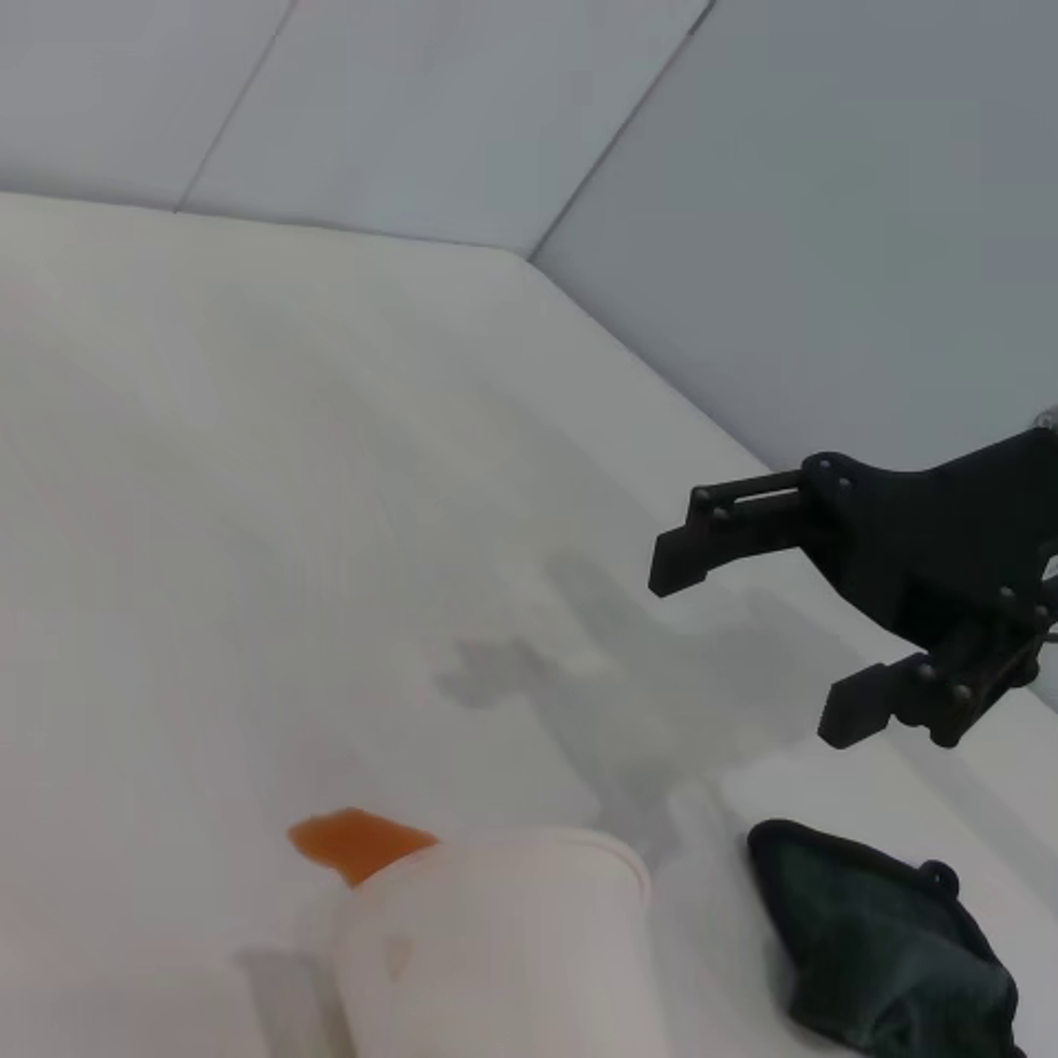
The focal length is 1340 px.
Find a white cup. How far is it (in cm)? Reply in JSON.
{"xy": [497, 946], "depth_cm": 25.9}
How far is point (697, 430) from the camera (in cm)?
84.8
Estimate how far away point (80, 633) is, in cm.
35.3
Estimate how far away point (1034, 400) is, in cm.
77.4
